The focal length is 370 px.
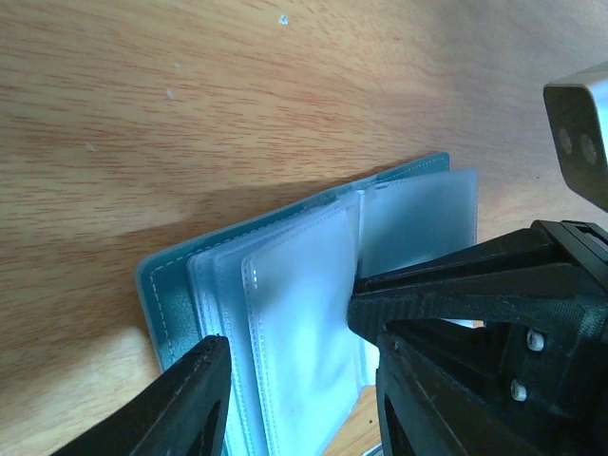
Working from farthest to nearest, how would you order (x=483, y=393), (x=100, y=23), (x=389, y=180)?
(x=389, y=180) → (x=483, y=393) → (x=100, y=23)

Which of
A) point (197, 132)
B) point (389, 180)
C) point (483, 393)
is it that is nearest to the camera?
point (197, 132)

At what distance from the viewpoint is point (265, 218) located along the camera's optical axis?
0.121 metres

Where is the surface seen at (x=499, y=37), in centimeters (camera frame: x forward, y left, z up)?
(20.1, -10.8, 10.2)

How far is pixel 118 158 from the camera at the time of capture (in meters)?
0.092

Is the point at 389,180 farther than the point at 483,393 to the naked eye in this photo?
Yes

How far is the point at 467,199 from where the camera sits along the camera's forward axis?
0.555 feet

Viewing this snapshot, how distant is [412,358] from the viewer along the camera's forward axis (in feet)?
0.257

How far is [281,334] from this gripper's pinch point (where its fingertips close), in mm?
26

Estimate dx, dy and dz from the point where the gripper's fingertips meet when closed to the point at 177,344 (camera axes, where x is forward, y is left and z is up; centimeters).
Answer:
(1.2, 3.6, -0.1)

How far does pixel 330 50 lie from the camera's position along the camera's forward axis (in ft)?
0.418

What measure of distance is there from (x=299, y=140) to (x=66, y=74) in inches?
2.72

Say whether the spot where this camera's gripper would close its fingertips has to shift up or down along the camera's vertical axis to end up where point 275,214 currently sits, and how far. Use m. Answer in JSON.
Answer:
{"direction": "up", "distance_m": 0.037}

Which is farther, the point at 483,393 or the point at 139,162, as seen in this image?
the point at 483,393

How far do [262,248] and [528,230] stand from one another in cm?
11.3

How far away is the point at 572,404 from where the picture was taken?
11.3cm

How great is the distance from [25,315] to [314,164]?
0.311ft

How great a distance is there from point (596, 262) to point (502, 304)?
3.7 cm

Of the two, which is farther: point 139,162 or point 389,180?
point 389,180

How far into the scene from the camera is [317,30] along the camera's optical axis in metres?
0.122

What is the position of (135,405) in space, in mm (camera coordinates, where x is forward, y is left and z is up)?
(61, 27, -30)

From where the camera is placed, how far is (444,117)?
0.183 m

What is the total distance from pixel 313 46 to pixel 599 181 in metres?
0.102

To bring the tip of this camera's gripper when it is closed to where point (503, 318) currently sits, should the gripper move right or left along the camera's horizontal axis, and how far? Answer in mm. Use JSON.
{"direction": "right", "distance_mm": 63}

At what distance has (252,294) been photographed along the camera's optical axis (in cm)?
10.6

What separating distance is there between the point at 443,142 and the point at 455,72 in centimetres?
3.3

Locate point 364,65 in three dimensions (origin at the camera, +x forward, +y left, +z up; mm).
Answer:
(139, -24, 60)
